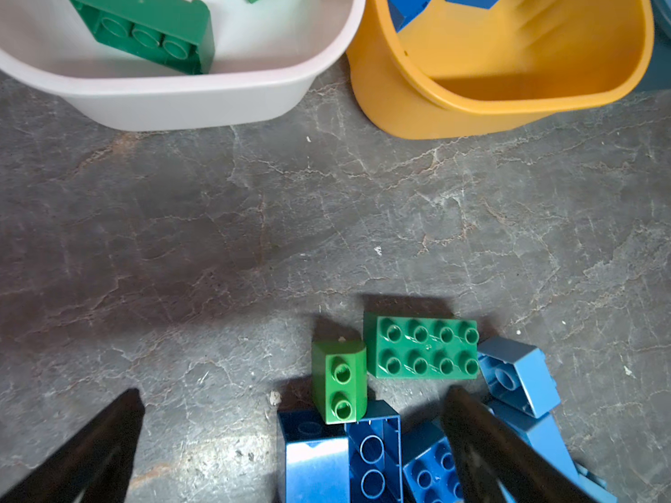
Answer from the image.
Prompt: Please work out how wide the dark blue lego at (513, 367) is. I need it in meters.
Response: I'd say 0.038 m.

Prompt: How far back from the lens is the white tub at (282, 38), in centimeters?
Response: 19.2 cm or so.

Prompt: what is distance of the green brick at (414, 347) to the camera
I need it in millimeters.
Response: Estimated at 175 mm.

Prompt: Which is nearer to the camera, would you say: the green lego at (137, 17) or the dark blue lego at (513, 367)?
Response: The green lego is nearer the lens.

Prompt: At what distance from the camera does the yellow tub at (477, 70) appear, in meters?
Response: It's 0.218 m away.

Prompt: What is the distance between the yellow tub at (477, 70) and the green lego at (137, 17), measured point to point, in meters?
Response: approx 0.220 m

